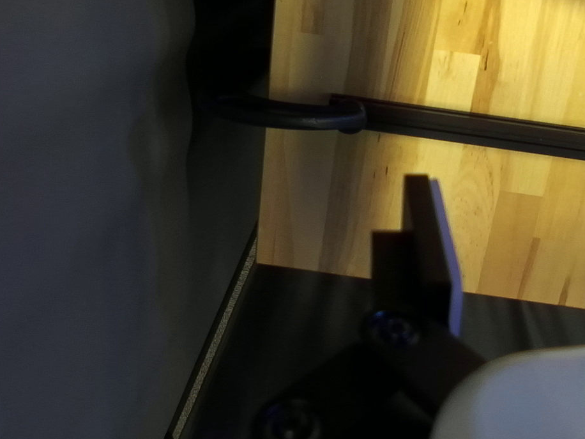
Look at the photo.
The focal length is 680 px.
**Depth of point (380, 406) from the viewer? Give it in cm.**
Around 9.8 centimetres.

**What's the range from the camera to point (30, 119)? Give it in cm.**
Around 40.0 centimetres.

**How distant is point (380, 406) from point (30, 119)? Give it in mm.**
Around 353 millimetres.

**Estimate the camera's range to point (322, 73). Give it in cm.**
Around 50.7 centimetres.

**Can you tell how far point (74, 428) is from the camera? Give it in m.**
Around 0.528 metres.

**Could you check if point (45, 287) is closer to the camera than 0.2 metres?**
No.

